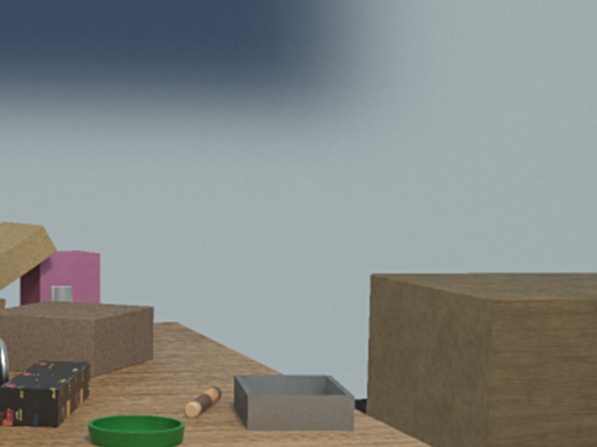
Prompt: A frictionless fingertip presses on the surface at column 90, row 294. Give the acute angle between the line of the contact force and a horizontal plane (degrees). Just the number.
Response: 0

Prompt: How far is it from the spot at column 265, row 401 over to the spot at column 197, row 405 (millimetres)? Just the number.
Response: 64

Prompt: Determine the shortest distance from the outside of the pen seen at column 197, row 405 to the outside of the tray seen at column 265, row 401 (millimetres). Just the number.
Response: 14

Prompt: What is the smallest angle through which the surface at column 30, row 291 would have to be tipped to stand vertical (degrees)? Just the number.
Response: 0

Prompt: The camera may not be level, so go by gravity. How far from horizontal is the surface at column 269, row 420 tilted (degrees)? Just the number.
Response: 90

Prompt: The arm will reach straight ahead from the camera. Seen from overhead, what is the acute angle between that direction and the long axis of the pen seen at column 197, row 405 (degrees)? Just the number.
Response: 8

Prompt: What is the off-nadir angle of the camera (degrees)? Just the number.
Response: 88

